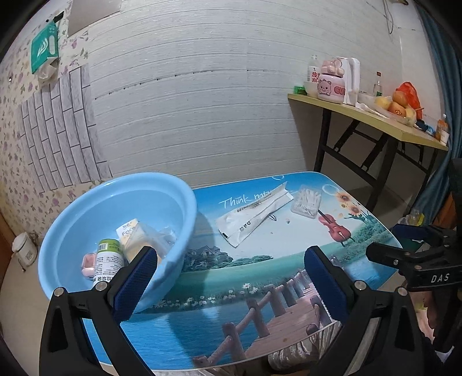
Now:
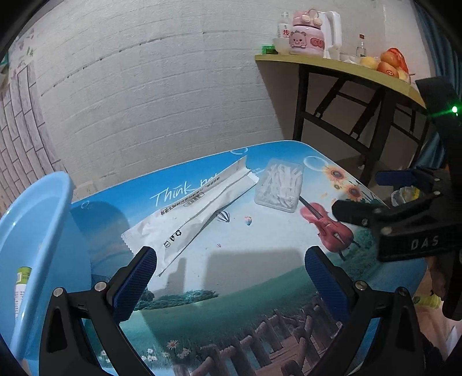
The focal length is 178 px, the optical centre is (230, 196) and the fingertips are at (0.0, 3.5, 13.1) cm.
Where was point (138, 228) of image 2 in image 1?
[224, 218]
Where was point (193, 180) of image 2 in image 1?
[248, 194]
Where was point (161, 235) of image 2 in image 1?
[238, 223]
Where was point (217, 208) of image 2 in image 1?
[270, 211]
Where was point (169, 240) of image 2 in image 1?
[243, 227]
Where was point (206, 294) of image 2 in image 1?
[266, 257]
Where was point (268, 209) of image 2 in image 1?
[299, 215]
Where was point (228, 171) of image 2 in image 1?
[275, 190]
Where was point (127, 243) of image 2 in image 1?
[218, 226]
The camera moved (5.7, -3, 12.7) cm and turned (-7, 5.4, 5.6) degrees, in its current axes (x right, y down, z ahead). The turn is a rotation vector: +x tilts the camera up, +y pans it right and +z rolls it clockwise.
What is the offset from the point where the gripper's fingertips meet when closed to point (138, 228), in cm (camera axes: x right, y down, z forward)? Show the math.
In image 1: (224, 218)
Lens distortion: too large to triangulate
Depth: about 16.0 cm
Right of the camera: about -9.3 cm
Down from the camera: about 3.3 cm
Offset = (right, down, depth) - fingertips = (-9.3, 3.3, 16.0) - (0.0, 3.5, 13.1) = (-9.3, -0.2, 2.9) cm
Between the fingers? no
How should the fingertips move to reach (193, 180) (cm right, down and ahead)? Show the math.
In image 1: (248, 194)
Lens distortion: small
Corrected for the turn = (248, 194) rotated by (7, -5.4, -5.6) degrees = (230, 171)
Parallax in x = 230 - 193 = 37 px
Pixels from centre = 230 - 230 = 0 px
Depth = (focal length * move right - pixels from centre * move ahead) / parallax = (178 * 5.7 - 0 * 12.7) / 37 = (1014.6 - 0) / 37 = 1014.6 / 37 = 27.4 cm
Right of the camera = (x - centre x) * depth / focal length = (193 - 230) * 27.4 / 178 = -5.7 cm
Down from the camera = (y - centre y) * depth / focal length = (180 - 196) * 27.4 / 178 = -2.5 cm
Offset = (right, down, depth) - fingertips = (-5.7, -2.5, 27.4) - (0.0, 3.5, 13.1) = (-5.7, -6.0, 14.3) cm
Between the fingers? no
